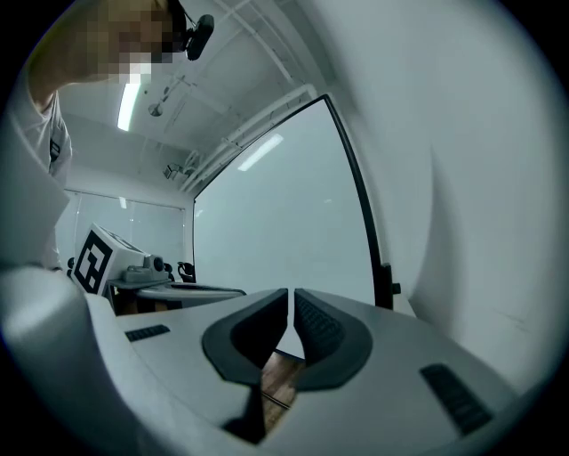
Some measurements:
Query: Depth comparison between the surface at (346, 217) and the surface at (271, 191): which is farther?
Result: The surface at (271, 191), I'd say.
Query: Depth comparison between the surface at (369, 133) and the surface at (223, 126): which is farther?
Result: The surface at (223, 126), I'd say.
Query: Depth comparison between the surface at (391, 136) and the surface at (302, 131): which is farther?
Result: The surface at (391, 136), I'd say.
Query: What's the z-distance of the surface at (359, 109) from the camera?
Result: Somewhere near 110.9cm.
